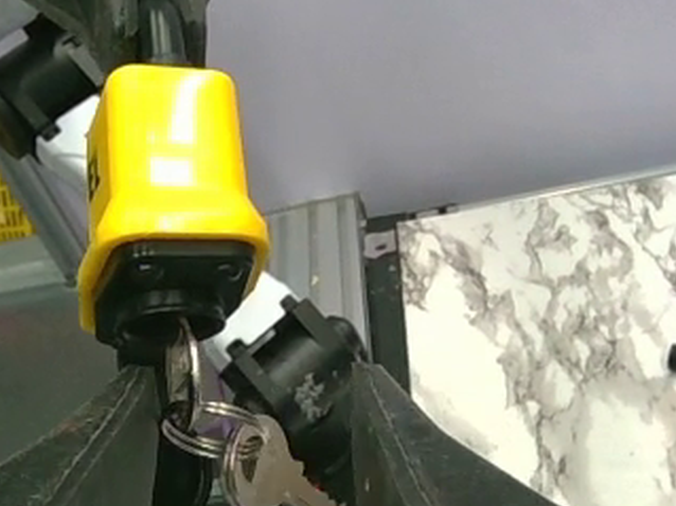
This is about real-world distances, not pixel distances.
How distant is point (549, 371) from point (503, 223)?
17.4 cm

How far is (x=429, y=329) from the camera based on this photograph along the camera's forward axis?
706 mm

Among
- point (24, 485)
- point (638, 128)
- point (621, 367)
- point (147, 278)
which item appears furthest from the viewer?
point (638, 128)

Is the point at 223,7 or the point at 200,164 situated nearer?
the point at 200,164

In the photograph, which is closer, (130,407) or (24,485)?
(24,485)

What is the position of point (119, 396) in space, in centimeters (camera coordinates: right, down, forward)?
(-3.2, 2.1, 12.2)

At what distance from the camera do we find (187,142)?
13.4cm

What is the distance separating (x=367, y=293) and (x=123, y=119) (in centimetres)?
63.2

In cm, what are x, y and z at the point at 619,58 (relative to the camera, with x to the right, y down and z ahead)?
(24.5, -17.0, 74.4)

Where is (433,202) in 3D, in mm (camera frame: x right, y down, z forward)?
(95, -51, 853)

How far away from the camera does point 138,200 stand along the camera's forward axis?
0.127 meters

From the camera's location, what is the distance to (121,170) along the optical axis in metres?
0.130

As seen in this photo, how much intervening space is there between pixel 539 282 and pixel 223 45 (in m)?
0.339

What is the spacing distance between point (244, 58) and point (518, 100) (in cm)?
25.1

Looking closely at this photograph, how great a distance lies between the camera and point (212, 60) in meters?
0.732

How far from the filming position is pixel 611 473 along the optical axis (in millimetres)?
579

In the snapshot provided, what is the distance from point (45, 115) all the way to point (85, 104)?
0.092ft

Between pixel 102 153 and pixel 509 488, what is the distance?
0.085m

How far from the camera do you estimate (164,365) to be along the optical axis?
5.47 inches

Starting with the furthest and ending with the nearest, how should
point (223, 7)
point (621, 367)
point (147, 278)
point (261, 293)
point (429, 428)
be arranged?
1. point (223, 7)
2. point (621, 367)
3. point (261, 293)
4. point (147, 278)
5. point (429, 428)

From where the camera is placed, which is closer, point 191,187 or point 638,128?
point 191,187

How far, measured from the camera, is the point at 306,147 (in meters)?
0.801

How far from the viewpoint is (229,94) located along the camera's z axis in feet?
0.474
